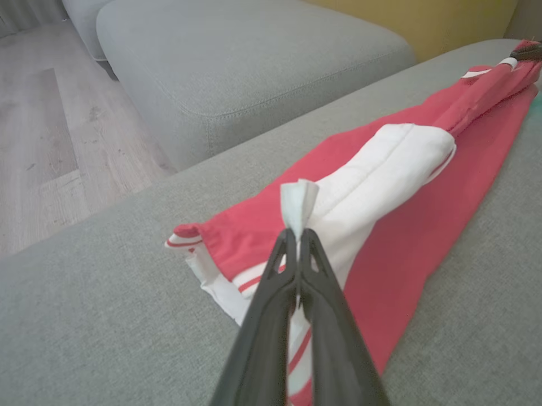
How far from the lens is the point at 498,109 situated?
0.918 feet

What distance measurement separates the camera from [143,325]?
0.188 metres

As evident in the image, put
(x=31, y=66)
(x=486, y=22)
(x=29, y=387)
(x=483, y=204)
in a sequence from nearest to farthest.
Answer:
(x=29, y=387) < (x=483, y=204) < (x=486, y=22) < (x=31, y=66)

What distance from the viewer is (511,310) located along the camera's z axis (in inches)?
6.09

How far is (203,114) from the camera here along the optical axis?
1.547ft

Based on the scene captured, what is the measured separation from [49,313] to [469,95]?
0.406m

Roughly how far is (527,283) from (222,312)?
0.206m

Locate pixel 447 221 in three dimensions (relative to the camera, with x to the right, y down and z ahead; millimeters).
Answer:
(131, 13, 193)

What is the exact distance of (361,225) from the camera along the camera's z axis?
0.420 feet

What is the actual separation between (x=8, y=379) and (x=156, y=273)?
0.111m

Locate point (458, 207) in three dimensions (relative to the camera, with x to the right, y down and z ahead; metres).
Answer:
(0.145, 0.003, 0.200)

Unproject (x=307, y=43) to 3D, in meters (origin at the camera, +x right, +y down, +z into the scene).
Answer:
(0.074, -0.326, 0.566)

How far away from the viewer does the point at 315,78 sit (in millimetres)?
511

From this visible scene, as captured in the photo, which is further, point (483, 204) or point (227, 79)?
point (227, 79)

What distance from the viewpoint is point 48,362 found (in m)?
0.182

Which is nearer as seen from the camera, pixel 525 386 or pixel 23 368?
pixel 525 386

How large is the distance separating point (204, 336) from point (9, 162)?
1.285m

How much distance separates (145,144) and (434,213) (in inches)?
40.79

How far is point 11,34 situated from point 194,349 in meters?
3.532

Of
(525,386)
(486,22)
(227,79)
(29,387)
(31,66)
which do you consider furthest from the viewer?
(31,66)

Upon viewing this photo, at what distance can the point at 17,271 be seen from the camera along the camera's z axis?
9.94 inches

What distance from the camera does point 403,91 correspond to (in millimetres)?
369

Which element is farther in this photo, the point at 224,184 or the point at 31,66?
the point at 31,66
